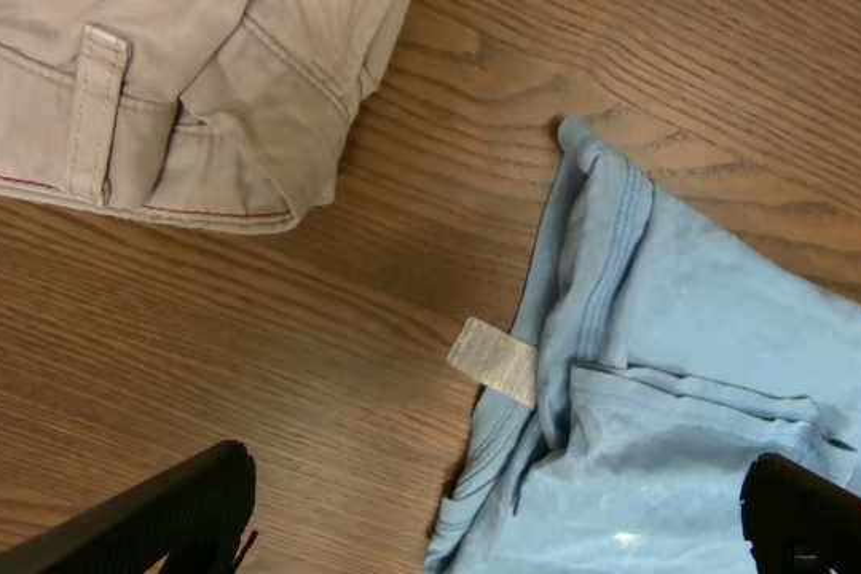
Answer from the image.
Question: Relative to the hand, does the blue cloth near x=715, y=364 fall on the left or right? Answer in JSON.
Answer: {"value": "right"}

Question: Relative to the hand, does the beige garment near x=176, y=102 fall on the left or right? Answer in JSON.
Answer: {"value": "left"}

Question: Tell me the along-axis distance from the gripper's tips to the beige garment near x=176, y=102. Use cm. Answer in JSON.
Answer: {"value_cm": 10.5}

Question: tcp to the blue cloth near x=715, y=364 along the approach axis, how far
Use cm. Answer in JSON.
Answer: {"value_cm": 13.8}

